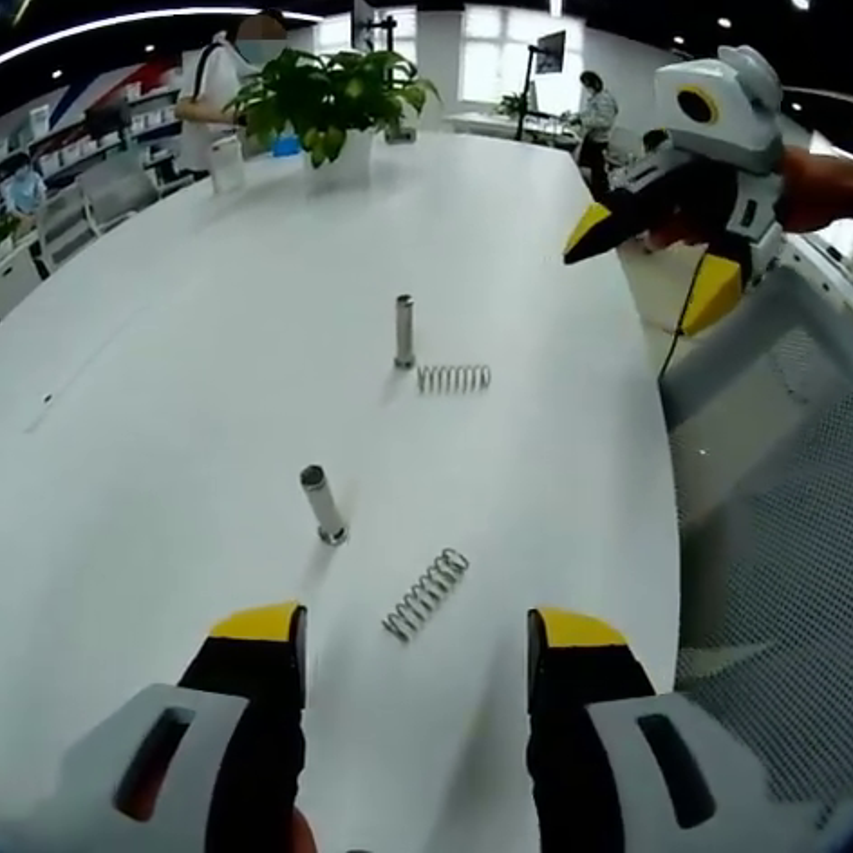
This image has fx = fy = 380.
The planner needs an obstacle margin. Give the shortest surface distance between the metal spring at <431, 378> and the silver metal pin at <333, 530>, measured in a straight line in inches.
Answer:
around 4.6 inches
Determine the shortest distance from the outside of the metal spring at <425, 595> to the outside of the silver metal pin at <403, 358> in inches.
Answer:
around 5.7 inches
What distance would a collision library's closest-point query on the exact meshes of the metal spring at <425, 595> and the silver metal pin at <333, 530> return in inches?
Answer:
around 1.8 inches
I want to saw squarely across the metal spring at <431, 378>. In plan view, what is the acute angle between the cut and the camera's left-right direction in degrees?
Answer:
around 86°
